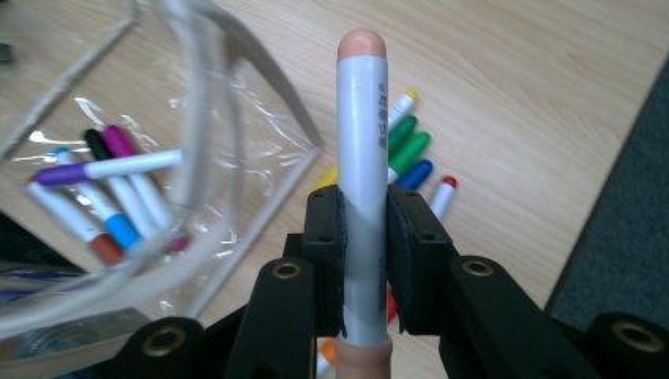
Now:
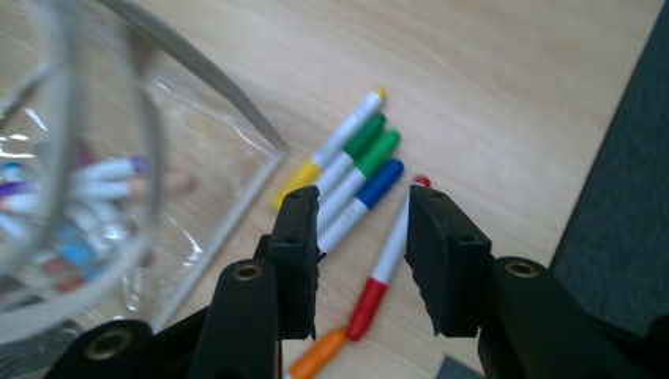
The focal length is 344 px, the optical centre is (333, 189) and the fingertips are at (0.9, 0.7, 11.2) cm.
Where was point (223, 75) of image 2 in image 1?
[286, 78]
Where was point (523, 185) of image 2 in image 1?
[543, 189]
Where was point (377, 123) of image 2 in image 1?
[409, 125]
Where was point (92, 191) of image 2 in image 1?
[137, 177]
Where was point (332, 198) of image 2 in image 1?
[365, 194]
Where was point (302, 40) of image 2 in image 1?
[338, 41]
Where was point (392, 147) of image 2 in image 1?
[422, 148]
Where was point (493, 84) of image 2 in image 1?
[518, 92]
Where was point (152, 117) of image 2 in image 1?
[237, 119]
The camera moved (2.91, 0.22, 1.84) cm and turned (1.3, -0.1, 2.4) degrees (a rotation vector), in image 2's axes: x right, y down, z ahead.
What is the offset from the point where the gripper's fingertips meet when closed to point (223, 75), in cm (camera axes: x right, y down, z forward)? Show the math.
Match in image 1: (286, 78)
Lens distortion: small
Without the rotation = (286, 78) rotated by (-1.3, 0.1, -2.4) degrees = (283, 89)
Shift in x = 283 - 223 = 60 px
Pixels from centre = 283 - 333 = -50 px
Depth = (focal length * move right - pixels from centre * move ahead) / shift = (344 * 2.91 - (-50) * 1.84) / 60 = (1001.04 - (-92)) / 60 = 1093.04 / 60 = 18.2 cm
Right of the camera = (x - centre x) * depth / focal length = (223 - 333) * 18.2 / 344 = -5.8 cm
Down from the camera = (y - centre y) * depth / focal length = (75 - 189) * 18.2 / 344 = -6.0 cm
From the fingertips = (right, down, depth) - fingertips = (-5.8, -6.0, 18.2) - (0.9, 0.7, 11.2) = (-6.7, -6.7, 7.0) cm
Between the fingers? no
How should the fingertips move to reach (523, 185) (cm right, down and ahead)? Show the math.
Match in image 1: (543, 189)
Lens distortion: small
Without the rotation = (543, 189) rotated by (-1.3, 0.1, -2.4) degrees = (544, 188)
Shift in x = 544 - 523 = 21 px
Pixels from centre = 544 - 333 = 211 px
Depth = (focal length * move right - pixels from centre * move ahead) / shift = (344 * 2.91 - 211 * 1.84) / 21 = (1001.04 - 388.24) / 21 = 612.8 / 21 = 29.2 cm
Right of the camera = (x - centre x) * depth / focal length = (523 - 333) * 29.2 / 344 = 16.1 cm
Down from the camera = (y - centre y) * depth / focal length = (185 - 189) * 29.2 / 344 = -0.3 cm
From the fingertips = (right, down, depth) - fingertips = (16.1, -0.3, 29.2) - (0.9, 0.7, 11.2) = (15.2, -1.0, 18.0) cm
Between the fingers? no
